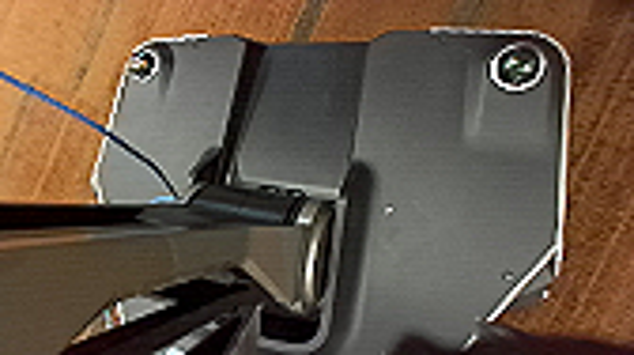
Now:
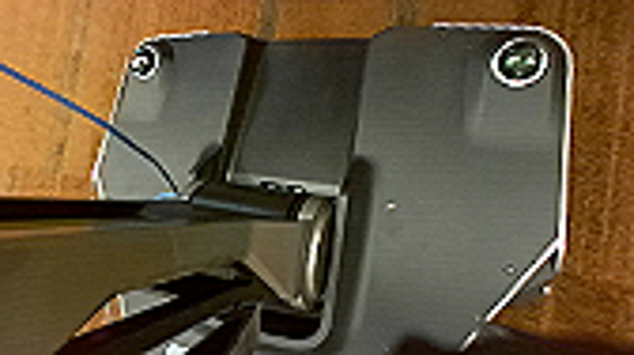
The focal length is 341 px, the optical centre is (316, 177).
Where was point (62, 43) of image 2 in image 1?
out of view
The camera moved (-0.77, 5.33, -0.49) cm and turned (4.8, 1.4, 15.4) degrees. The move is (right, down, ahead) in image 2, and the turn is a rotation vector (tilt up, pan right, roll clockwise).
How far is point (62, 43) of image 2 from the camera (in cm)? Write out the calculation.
Match in image 1: out of view, so can't triangulate
Depth ~ 102.8 cm
